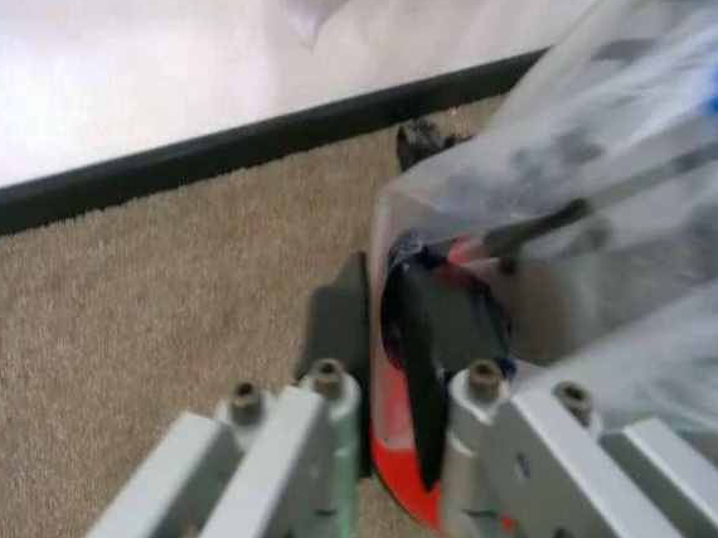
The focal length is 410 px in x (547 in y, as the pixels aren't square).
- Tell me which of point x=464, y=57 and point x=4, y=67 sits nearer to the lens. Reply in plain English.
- The nearer one is point x=4, y=67.
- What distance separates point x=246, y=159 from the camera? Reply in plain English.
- 470 mm, roughly.
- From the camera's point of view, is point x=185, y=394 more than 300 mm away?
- yes
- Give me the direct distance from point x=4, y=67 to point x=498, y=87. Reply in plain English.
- They're about 545 mm apart.
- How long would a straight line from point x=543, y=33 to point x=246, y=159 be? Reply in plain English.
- Looks like 399 mm.
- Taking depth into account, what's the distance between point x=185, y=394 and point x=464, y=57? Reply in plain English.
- Roughly 431 mm in a straight line.
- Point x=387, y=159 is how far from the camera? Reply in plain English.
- Somewhere near 530 mm.
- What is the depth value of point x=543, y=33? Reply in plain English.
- Looks like 540 mm.
